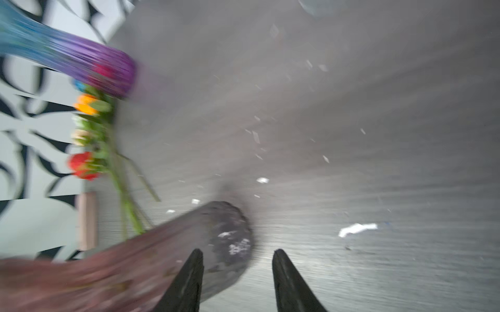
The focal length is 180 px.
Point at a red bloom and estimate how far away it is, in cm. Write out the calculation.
Pixel: (77, 164)
Edges: (78, 153), (86, 179)
Size in pixels = sqrt((86 - 78)^2 + (179 - 153)^2) = 27 px
True size: about 7.8 cm
Distance = focal length * true size / size in pixels = 180 * 7.8 / 27 = 52.0 cm
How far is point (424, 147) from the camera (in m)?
0.150
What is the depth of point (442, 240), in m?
0.142
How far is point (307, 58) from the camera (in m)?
0.210
